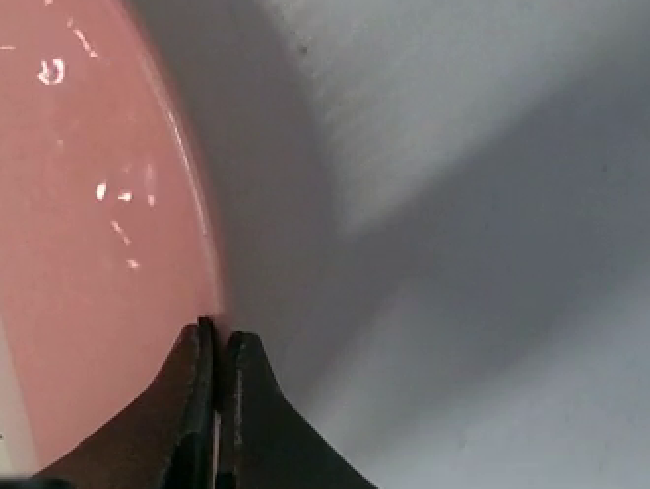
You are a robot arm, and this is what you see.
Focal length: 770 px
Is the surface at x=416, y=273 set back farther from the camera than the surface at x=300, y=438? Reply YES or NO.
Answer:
YES
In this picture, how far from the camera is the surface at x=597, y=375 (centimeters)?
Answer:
The estimated depth of the surface at x=597, y=375 from the camera is 18.2 cm.
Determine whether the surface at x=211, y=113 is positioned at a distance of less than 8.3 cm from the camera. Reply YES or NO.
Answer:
NO
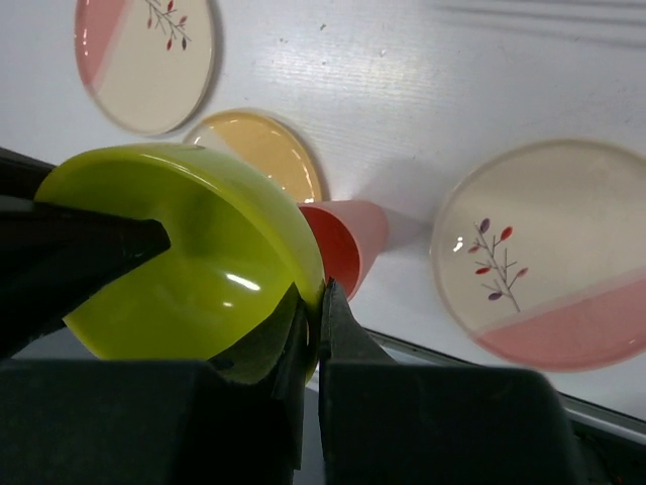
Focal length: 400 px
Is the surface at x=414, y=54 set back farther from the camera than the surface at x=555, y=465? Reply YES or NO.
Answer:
YES
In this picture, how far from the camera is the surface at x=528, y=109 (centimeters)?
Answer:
The estimated depth of the surface at x=528, y=109 from the camera is 33.8 cm.
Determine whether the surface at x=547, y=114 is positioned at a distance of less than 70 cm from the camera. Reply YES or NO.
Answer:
YES
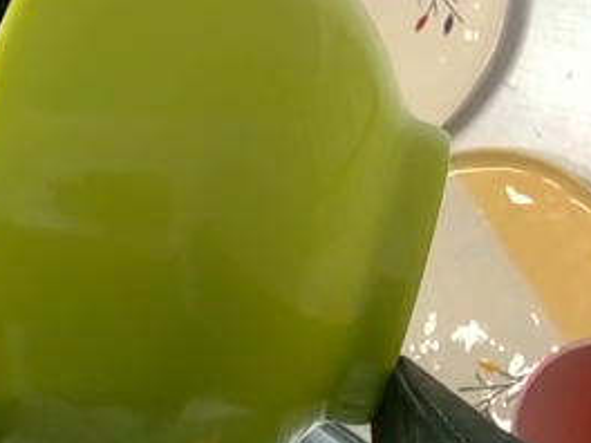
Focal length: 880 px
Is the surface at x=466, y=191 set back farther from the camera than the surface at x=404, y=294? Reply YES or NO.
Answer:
YES
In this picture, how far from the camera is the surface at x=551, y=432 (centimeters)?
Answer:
The estimated depth of the surface at x=551, y=432 from the camera is 39.2 cm.
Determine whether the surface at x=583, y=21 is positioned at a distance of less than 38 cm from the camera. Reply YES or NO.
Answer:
NO
